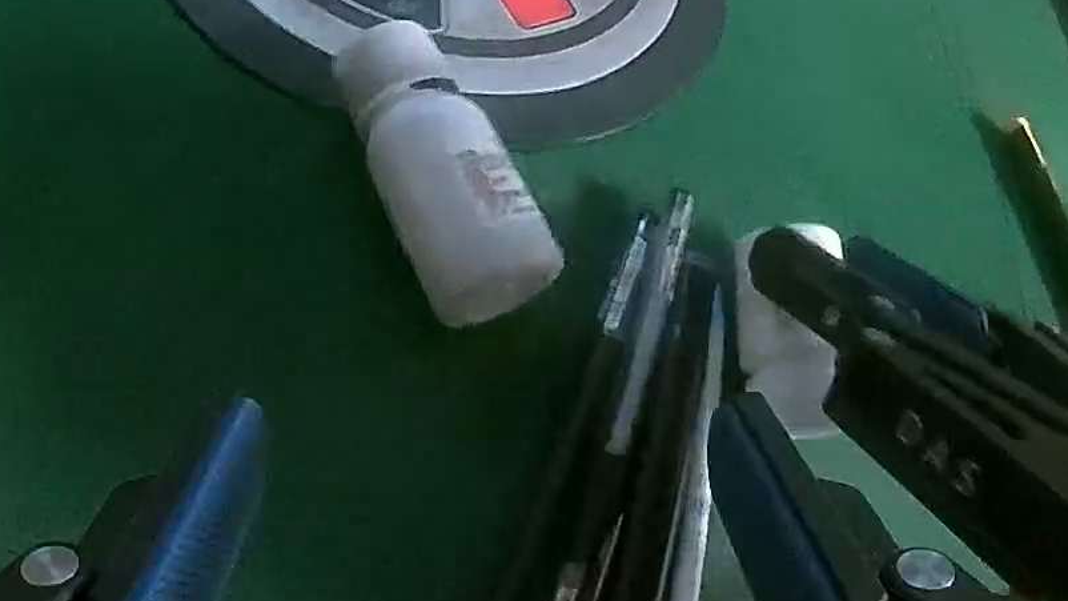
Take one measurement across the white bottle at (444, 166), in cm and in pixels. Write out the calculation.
Actual span: about 3.3 cm
Endpoints: (380, 198), (500, 139)
Span in pixels = sqrt((500 - 380)^2 + (198 - 139)^2) = 134 px
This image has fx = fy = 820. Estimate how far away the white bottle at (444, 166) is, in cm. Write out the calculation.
Distance = focal length * actual span / span in pixels = 820 * 3.3 / 134 = 20.2 cm
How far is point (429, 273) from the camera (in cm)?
19.3
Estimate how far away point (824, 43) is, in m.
0.319
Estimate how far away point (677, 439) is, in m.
0.200
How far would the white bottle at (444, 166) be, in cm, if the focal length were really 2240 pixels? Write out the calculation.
Distance = focal length * actual span / span in pixels = 2240 * 3.3 / 134 = 55.2 cm
